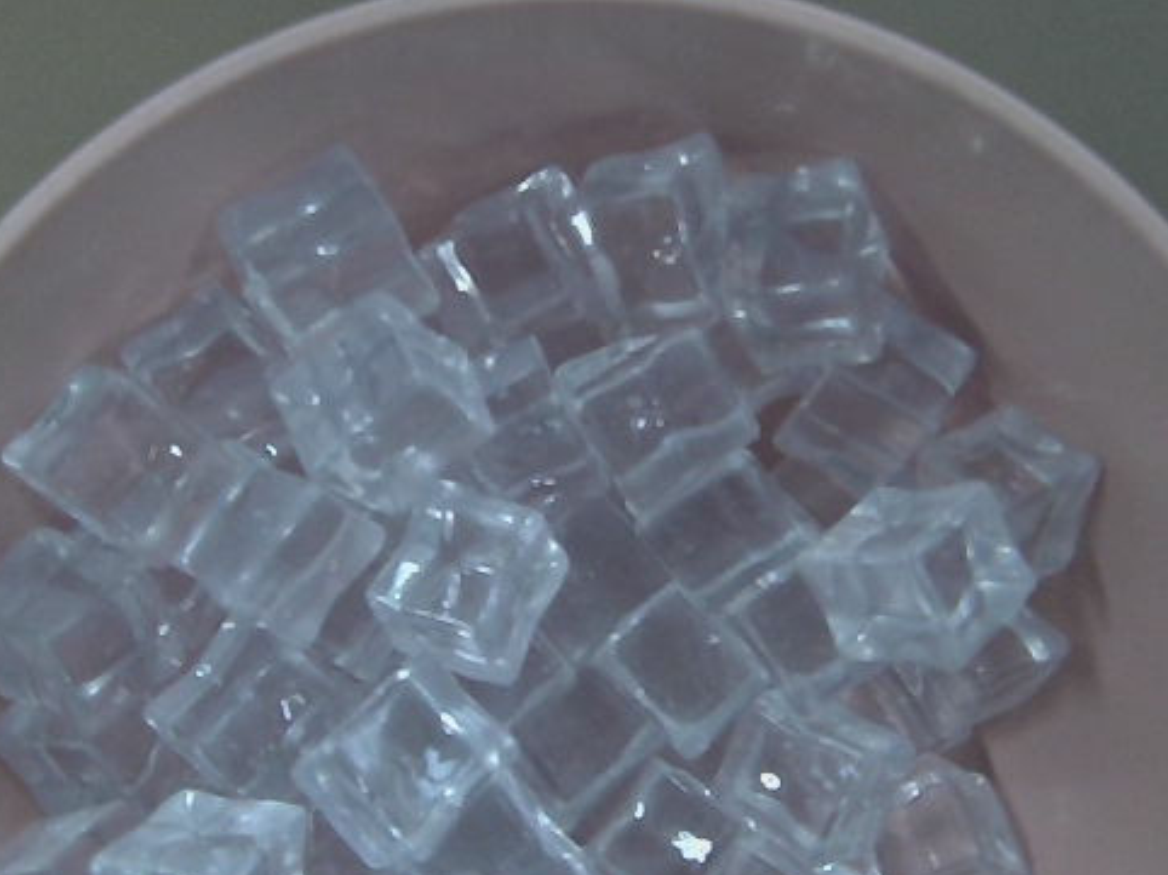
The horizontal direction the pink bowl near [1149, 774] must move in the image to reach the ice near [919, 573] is left.
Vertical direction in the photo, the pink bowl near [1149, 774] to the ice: up.
